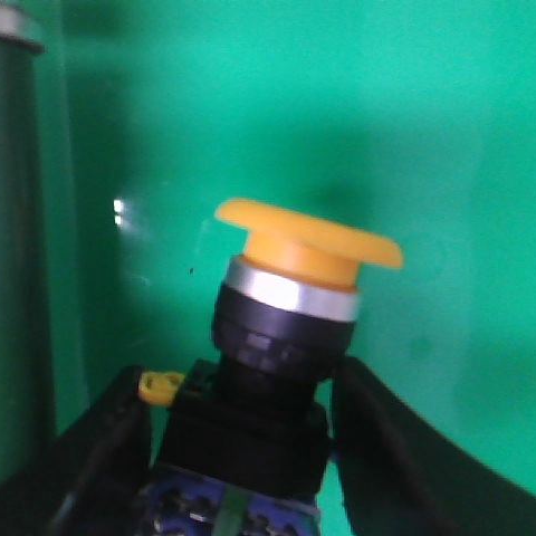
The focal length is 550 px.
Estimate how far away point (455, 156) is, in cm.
17.3
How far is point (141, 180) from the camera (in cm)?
16.7
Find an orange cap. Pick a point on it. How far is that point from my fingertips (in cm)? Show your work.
Where the fingertips would meet: at (249, 405), depth: about 11.7 cm
Orange cap: at (319, 251), depth: about 10.4 cm
Forward = object depth - fingertip depth = 10.4 - 11.7 = -1.3 cm
Right of the fingertips: about 1.3 cm
Down from the fingertips: about -3.3 cm
Straight-line distance = sqrt(forward^2 + right^2 + down^2) = sqrt((-1.3)^2 + 1.3^2 + (-3.3)^2) = 3.8 cm
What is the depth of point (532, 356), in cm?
18.1
